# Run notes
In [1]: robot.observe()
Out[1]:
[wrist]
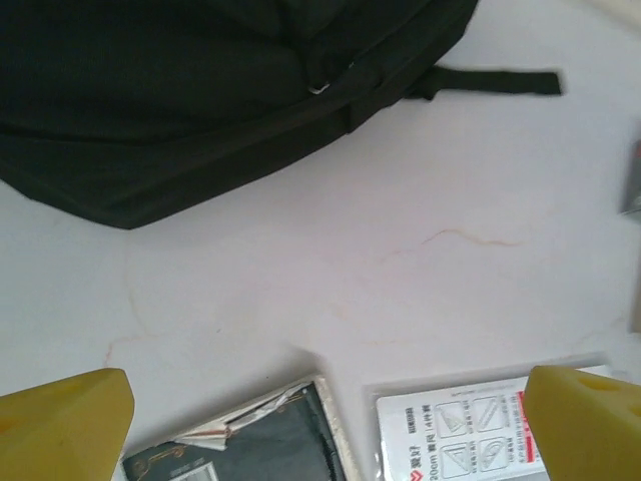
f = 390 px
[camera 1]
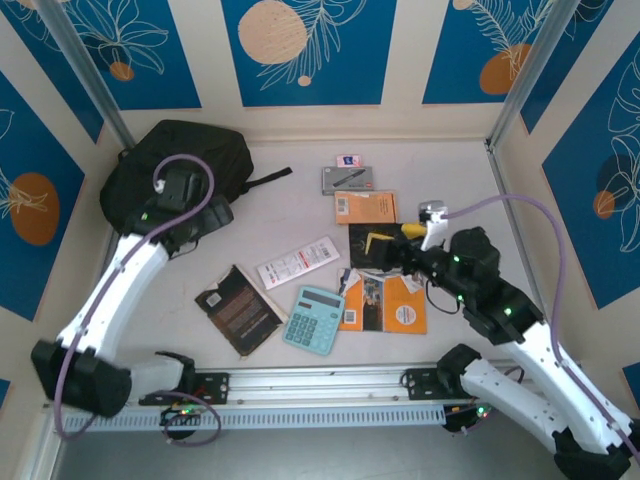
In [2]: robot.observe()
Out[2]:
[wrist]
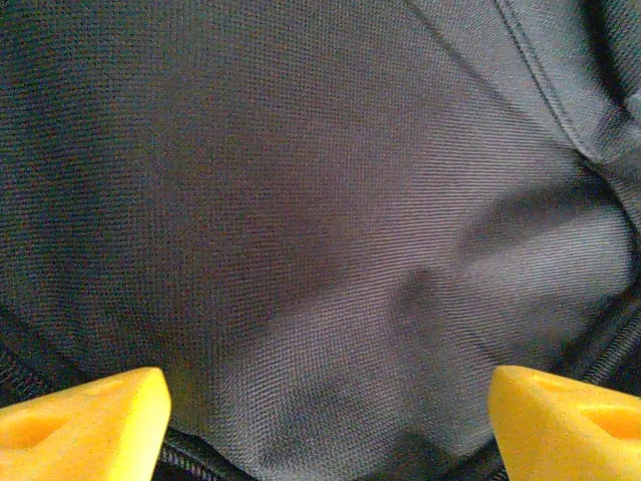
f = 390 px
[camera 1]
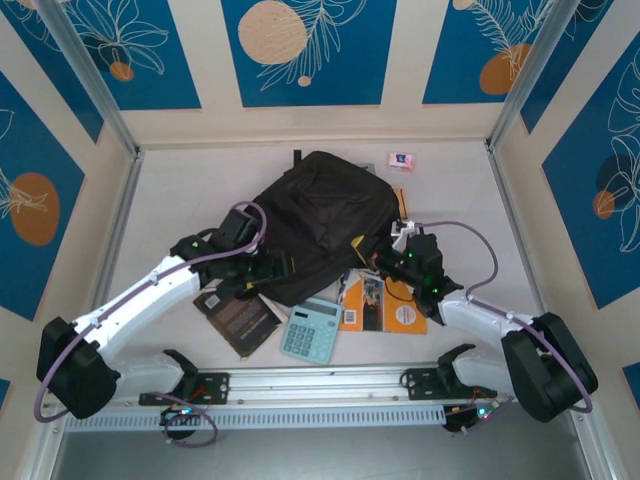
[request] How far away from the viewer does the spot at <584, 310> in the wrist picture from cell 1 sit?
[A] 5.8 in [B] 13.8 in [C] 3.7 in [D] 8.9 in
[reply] B
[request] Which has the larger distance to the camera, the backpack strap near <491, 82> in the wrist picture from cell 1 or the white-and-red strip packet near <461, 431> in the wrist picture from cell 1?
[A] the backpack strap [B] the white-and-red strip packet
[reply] A
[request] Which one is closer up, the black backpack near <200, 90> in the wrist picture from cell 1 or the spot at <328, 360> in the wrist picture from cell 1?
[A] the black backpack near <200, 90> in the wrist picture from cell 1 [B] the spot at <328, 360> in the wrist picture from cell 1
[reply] A
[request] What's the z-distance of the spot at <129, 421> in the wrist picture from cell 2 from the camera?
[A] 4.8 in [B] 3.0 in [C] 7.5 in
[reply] B
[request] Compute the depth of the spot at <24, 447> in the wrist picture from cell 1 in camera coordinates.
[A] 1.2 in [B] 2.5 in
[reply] B
